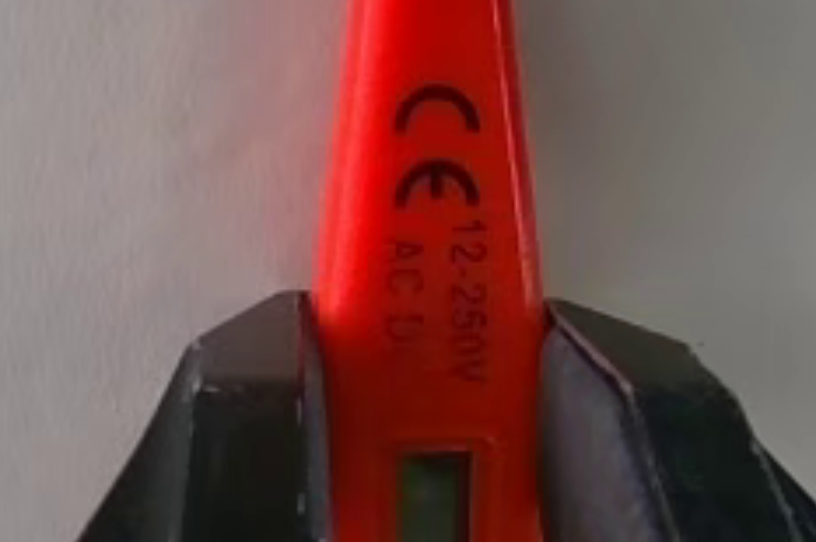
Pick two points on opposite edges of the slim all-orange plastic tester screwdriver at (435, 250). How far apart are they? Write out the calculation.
Actual span ≈ 1.4 cm
Edges: (322, 253), (532, 248)
Apparent span = sqrt((532 - 322)^2 + (253 - 248)^2) = 210 px
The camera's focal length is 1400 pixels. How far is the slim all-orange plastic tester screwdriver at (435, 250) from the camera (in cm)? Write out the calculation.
Distance = focal length * actual span / apparent span = 1400 * 1.4 / 210 = 9.3 cm
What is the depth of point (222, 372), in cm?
8.7
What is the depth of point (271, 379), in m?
0.086
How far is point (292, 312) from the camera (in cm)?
9.7
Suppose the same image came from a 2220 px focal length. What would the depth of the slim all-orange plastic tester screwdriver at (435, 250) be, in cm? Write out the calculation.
Distance = focal length * actual span / apparent span = 2220 * 1.4 / 210 = 14.8 cm
